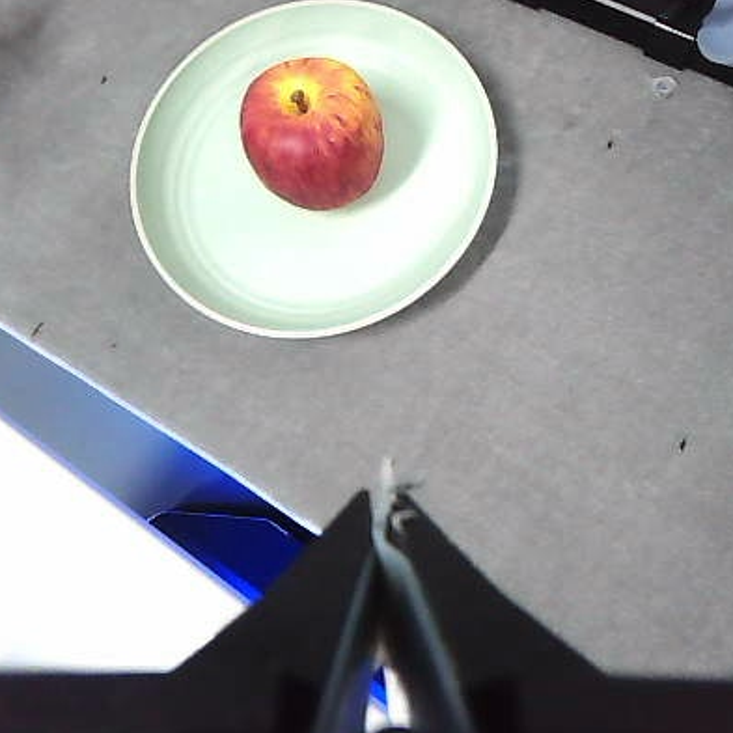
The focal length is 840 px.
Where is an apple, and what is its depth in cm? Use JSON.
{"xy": [310, 133], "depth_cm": 39.9}
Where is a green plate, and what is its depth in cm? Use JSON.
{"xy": [407, 222], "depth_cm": 45.2}
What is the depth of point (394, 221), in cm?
45.4
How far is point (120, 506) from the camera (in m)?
0.427
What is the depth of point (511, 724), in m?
0.060
